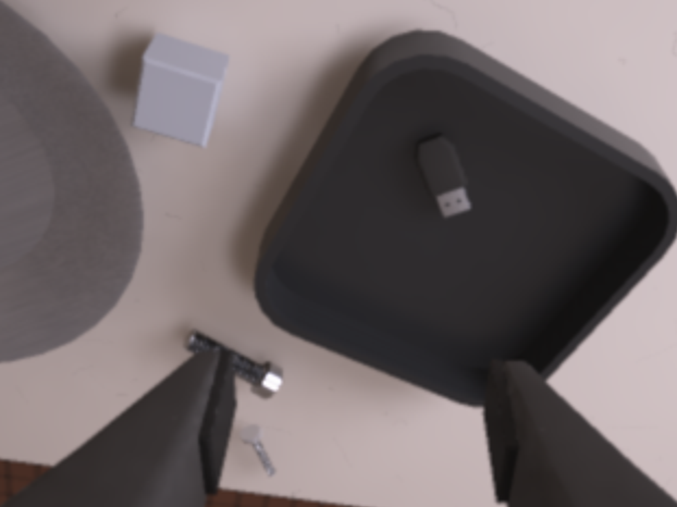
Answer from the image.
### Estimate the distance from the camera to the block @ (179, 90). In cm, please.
30.1

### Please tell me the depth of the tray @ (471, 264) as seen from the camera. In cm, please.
37.3

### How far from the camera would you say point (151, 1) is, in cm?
31.2

